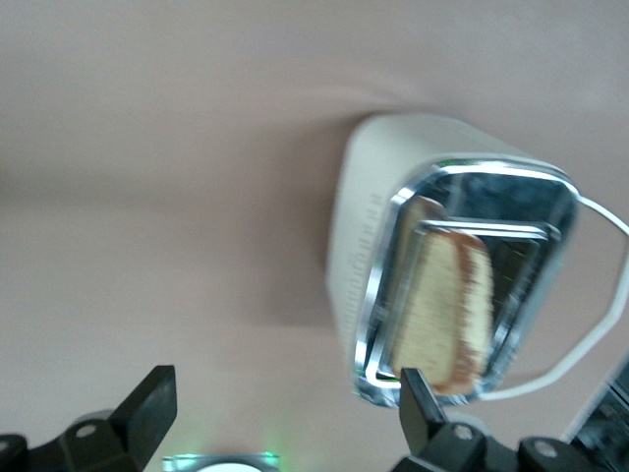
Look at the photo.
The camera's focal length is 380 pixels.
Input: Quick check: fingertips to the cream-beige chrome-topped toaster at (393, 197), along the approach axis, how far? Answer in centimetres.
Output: 11.1 cm
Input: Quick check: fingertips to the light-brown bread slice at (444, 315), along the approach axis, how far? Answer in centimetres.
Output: 8.7 cm
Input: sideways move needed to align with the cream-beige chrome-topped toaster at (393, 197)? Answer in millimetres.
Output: right 65 mm
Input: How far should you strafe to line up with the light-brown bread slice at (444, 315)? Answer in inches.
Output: right 3.8 in
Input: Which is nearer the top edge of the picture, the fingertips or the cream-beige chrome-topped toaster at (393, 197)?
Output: the cream-beige chrome-topped toaster at (393, 197)
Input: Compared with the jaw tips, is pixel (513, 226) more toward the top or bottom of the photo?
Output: top
